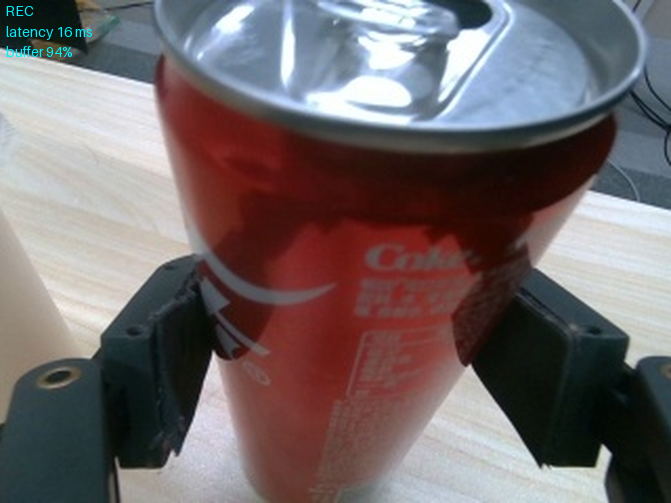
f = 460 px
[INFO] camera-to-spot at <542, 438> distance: 7.8 cm
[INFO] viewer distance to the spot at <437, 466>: 16.2 cm
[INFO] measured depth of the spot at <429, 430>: 17.0 cm
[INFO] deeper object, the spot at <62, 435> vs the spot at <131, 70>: The spot at <131, 70>
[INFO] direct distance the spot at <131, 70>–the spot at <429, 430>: 158.6 cm
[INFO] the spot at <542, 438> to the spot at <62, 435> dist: 7.2 cm
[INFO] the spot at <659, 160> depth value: 138.3 cm
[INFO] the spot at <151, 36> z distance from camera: 158.1 cm
